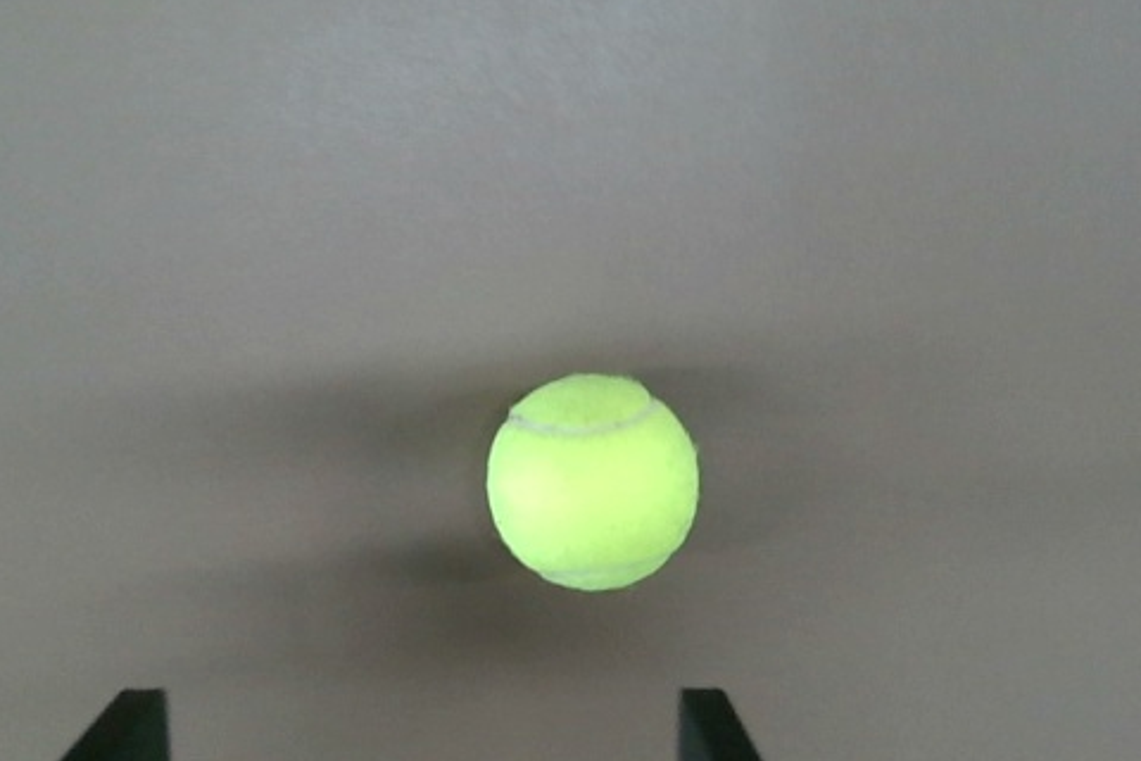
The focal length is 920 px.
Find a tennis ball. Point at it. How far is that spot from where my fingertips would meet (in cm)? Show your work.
Where the fingertips would meet: pixel (424, 710), depth ≈ 16.4 cm
Tennis ball: pixel (595, 460), depth ≈ 26.6 cm
Forward = object depth − fingertip depth = 26.6 − 16.4 = 10.2 cm
Right of the fingertips ≈ 4.3 cm
Down from the fingertips ≈ -3.4 cm
Total distance = √(forward² + right² + down²) = √(10.2² + 4.3² + (-3.4)²) = 11.6 cm
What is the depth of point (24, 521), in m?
0.321
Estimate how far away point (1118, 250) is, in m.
0.305
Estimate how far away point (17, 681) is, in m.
0.331
